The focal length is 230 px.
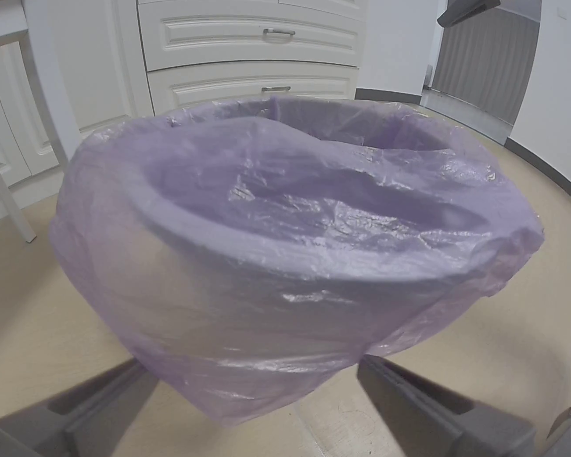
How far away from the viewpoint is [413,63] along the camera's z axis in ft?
5.579

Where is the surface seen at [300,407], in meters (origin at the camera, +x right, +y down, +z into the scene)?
(0.022, 0.196, 0.209)

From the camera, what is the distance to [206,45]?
506 millimetres

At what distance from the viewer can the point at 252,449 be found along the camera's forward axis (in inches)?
6.66

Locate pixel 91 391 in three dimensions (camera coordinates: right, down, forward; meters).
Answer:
(-0.058, 0.049, 0.043)

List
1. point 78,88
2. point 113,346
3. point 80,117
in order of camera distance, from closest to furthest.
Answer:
point 113,346
point 78,88
point 80,117

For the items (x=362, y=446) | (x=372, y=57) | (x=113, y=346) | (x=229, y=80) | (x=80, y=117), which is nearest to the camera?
(x=362, y=446)

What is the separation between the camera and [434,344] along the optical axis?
0.904 ft

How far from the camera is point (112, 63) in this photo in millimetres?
399

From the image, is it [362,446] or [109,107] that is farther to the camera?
[109,107]

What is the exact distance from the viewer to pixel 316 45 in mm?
670

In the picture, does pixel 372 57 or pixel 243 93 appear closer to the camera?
pixel 243 93

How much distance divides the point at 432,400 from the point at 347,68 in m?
1.034

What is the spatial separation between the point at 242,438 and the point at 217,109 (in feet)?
1.060

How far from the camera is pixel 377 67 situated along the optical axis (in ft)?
5.036

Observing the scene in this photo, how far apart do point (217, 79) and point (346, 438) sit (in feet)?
2.702

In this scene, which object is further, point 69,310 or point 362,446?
point 69,310

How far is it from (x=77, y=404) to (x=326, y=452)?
25.3 cm

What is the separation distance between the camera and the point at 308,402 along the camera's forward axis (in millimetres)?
213

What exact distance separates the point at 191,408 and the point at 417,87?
275.6 centimetres

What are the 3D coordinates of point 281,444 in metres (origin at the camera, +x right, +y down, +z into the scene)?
(0.003, 0.222, 0.177)

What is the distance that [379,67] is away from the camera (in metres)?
1.546

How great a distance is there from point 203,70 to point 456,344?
32.64 inches
